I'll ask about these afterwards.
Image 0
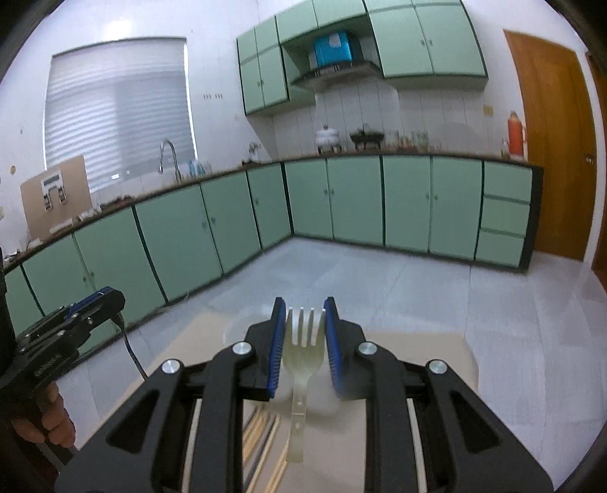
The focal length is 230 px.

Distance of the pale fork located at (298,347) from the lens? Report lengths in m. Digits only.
0.12
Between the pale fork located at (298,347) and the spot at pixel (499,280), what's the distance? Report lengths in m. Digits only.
1.66
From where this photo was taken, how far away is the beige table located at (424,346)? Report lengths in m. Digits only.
0.34
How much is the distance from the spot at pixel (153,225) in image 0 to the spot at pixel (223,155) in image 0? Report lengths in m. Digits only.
1.18
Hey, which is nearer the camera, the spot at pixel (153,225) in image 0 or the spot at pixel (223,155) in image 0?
spot at pixel (153,225) in image 0
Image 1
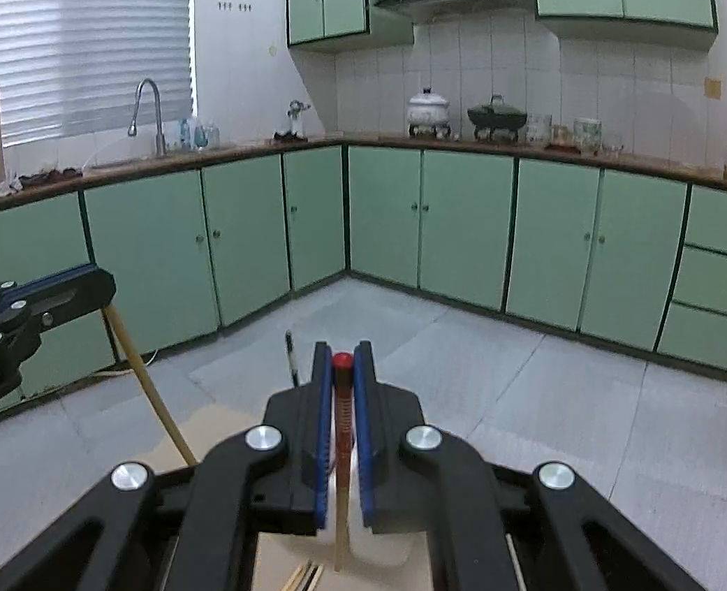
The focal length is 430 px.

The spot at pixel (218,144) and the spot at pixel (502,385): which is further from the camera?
spot at pixel (218,144)
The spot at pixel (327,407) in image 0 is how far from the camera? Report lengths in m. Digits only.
0.27
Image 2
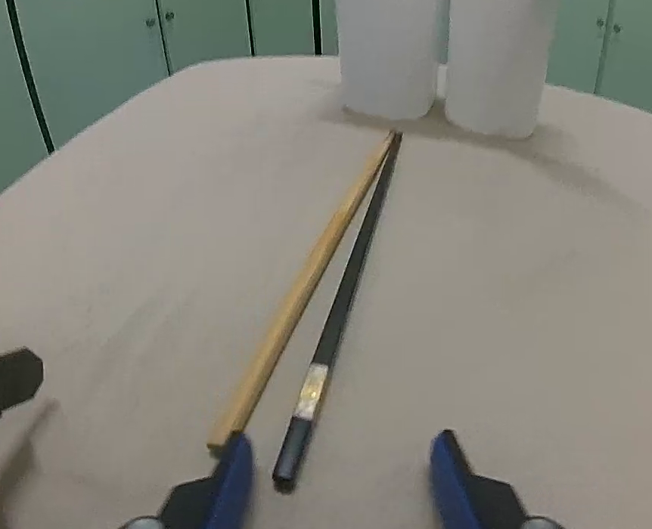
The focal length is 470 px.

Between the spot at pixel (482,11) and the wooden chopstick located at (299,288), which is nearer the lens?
wooden chopstick located at (299,288)
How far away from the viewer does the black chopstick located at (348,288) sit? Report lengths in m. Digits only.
0.18
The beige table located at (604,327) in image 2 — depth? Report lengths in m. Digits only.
0.16
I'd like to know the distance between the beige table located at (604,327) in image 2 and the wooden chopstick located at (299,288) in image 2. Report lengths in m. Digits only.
0.13
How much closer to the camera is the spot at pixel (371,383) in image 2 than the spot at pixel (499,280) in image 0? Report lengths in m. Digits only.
0.98
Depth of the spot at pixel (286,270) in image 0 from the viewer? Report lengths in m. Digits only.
1.73
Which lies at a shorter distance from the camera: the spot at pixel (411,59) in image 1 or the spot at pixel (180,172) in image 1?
spot at pixel (180,172) in image 1
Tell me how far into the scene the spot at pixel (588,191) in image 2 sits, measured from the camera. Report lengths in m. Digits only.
0.25
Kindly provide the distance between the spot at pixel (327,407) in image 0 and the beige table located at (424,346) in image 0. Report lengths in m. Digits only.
0.20
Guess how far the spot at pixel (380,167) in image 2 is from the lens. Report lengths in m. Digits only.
0.27
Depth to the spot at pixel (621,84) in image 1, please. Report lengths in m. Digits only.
1.57
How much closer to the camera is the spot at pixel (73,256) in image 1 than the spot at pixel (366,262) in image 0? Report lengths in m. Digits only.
0.43
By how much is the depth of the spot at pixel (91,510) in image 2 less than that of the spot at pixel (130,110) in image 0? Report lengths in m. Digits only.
1.13
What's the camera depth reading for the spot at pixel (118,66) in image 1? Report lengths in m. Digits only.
1.56
